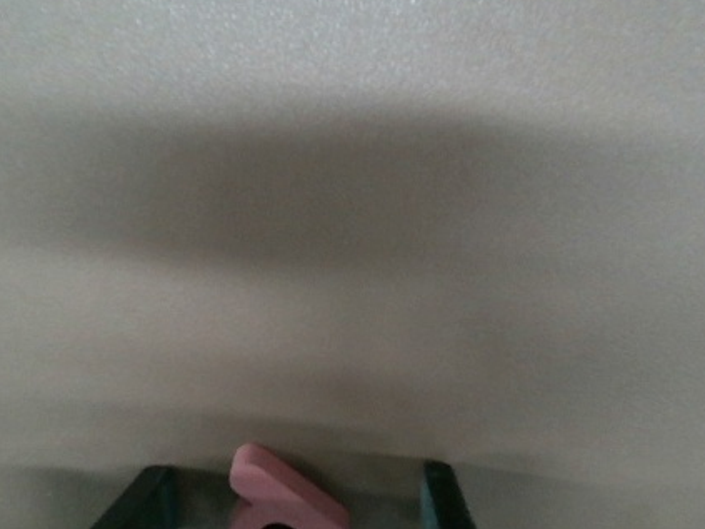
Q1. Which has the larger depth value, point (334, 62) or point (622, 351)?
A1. point (622, 351)

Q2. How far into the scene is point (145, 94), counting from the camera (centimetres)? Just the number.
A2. 12.6

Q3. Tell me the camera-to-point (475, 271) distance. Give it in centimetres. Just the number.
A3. 14.0

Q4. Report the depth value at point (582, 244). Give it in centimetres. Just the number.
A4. 14.0

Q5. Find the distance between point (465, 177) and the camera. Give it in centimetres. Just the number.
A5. 13.5

